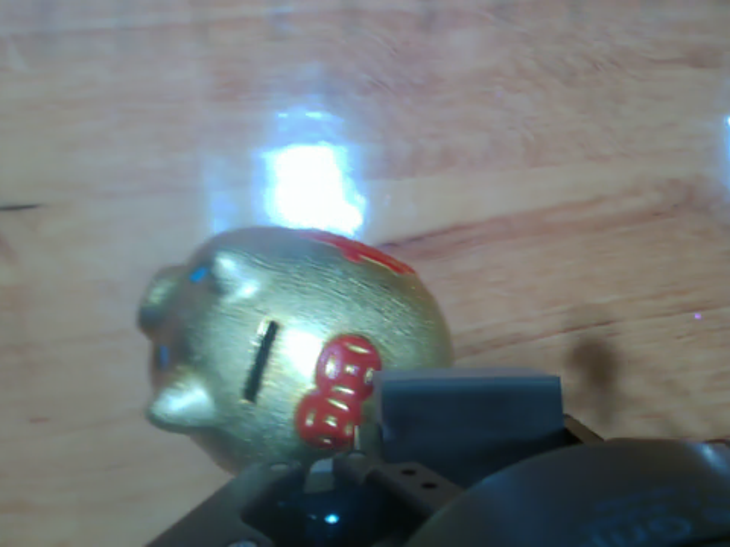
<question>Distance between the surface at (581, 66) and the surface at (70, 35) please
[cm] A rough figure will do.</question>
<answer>31 cm</answer>
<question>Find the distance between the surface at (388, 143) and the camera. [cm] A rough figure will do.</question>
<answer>42 cm</answer>
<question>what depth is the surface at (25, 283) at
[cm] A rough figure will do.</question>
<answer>41 cm</answer>
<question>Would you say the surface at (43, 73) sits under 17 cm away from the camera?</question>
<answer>No</answer>
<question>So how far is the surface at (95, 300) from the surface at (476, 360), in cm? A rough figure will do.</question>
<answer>23 cm</answer>
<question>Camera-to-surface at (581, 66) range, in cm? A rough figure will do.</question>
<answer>42 cm</answer>
